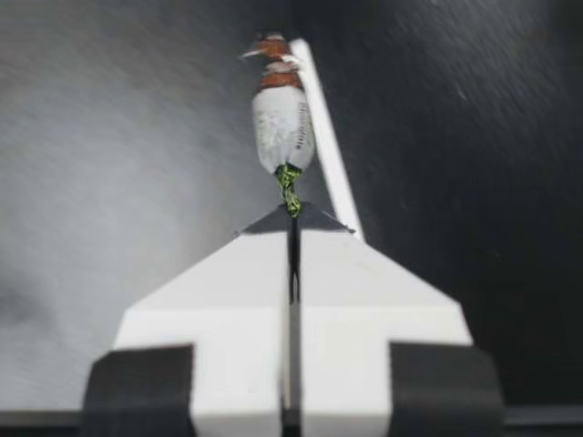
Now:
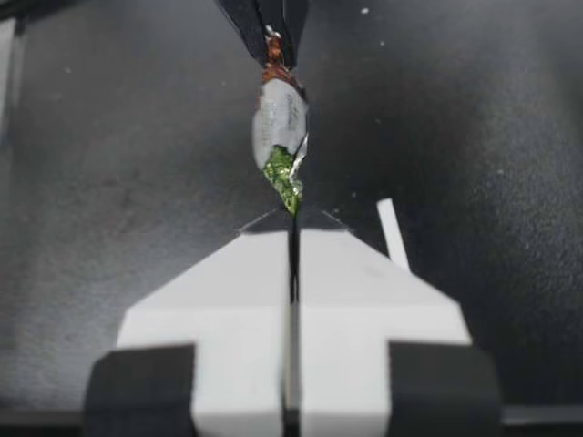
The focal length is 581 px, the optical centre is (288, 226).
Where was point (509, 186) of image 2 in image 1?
[454, 28]
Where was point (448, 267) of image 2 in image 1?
[384, 132]
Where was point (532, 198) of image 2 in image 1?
[479, 44]
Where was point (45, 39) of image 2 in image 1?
out of view
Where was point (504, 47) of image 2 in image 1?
out of view
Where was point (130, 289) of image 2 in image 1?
[24, 176]
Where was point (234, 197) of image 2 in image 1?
[130, 54]
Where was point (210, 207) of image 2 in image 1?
[103, 68]
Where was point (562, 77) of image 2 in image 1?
out of view
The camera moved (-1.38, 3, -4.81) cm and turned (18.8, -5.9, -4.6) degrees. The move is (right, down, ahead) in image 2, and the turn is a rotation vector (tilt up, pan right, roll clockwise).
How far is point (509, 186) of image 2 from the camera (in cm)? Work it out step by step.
Match in image 1: (454, 28)
Lens distortion: small
With the camera's turn undone = (454, 28) rotated by (-18.8, 5.9, 4.6) degrees = (519, 238)
Parallax in y = 238 - 186 = 52 px
Pixels from centre = 238 - 226 = 12 px
Depth = (focal length * move down - pixels from centre * move ahead) / parallax = (581 * 3 - 12 * (-4.81)) / 52 = (1743 - (-57.72)) / 52 = 1800.72 / 52 = 34.6 cm
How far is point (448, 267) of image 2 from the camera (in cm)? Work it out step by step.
Match in image 1: (384, 132)
Lens distortion: small
With the camera's turn undone = (384, 132) rotated by (-18.8, 5.9, 4.6) degrees = (447, 335)
Parallax in y = 335 - 267 = 68 px
Pixels from centre = 335 - 226 = 109 px
Depth = (focal length * move down - pixels from centre * move ahead) / parallax = (581 * 3 - 109 * (-4.81)) / 68 = (1743 - (-524.29)) / 68 = 2267.29 / 68 = 33.3 cm
